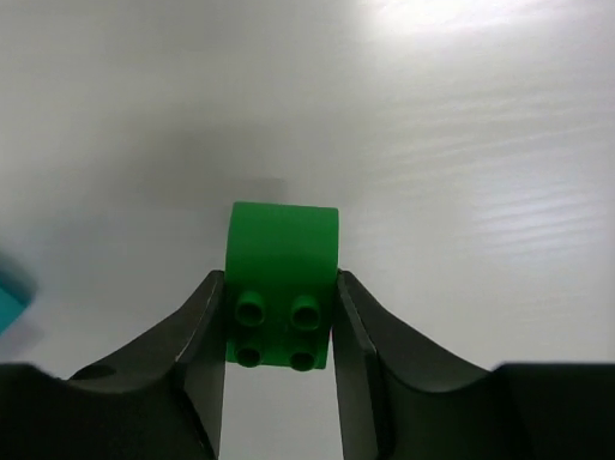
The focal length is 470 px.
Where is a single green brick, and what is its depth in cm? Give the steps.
Location: (281, 303)
Edges: (274, 365), (285, 205)
Apparent span = sqrt((285 - 274)**2 + (365 - 205)**2) = 160 px
True span ~ 4.7 cm
Distance from the camera = focal length * true span / apparent span = 470 * 4.7 / 160 = 13.8 cm
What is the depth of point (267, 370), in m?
0.219
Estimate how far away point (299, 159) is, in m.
0.182
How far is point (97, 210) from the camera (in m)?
0.194
